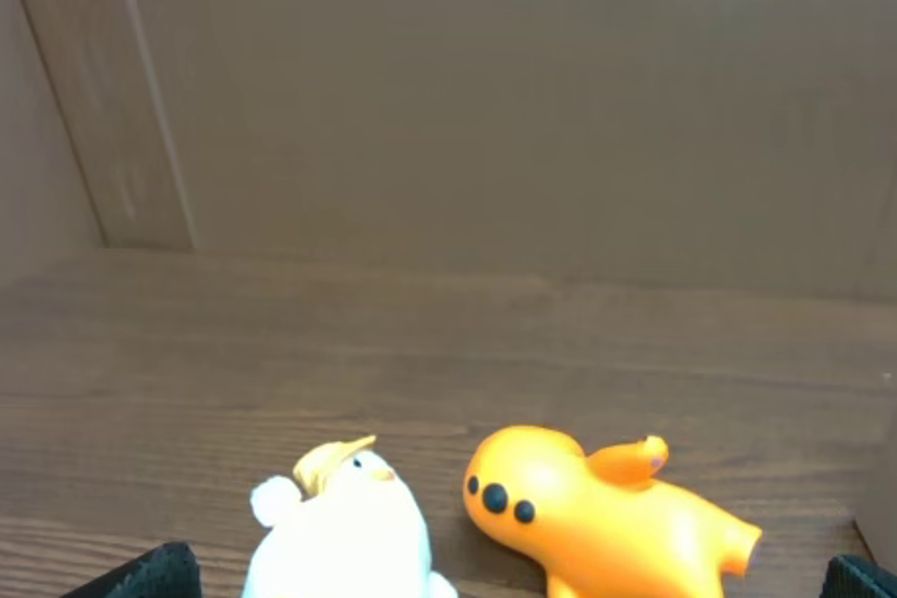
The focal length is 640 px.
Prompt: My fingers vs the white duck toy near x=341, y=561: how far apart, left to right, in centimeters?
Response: 6.4 cm left

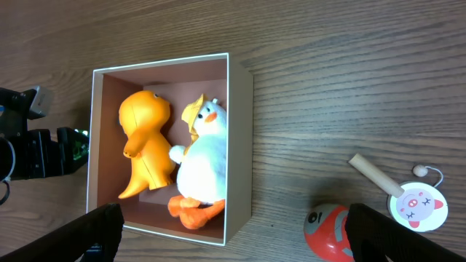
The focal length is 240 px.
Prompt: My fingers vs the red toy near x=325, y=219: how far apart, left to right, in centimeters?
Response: 9.3 cm right

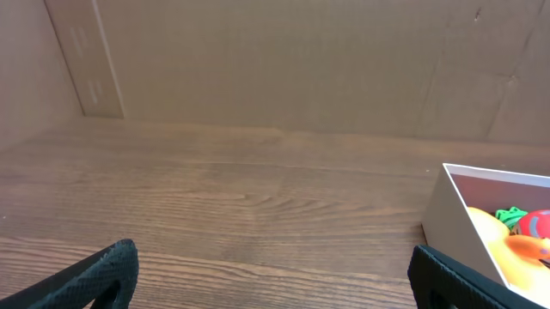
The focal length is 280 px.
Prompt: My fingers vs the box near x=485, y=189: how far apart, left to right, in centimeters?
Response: 23.9 cm right

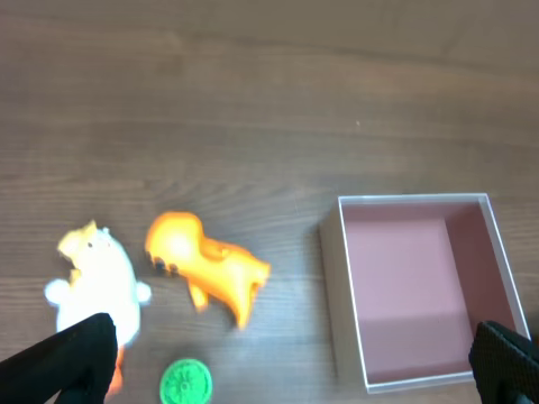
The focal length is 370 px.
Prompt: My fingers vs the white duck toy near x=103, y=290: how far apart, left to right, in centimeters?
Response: 18.6 cm left

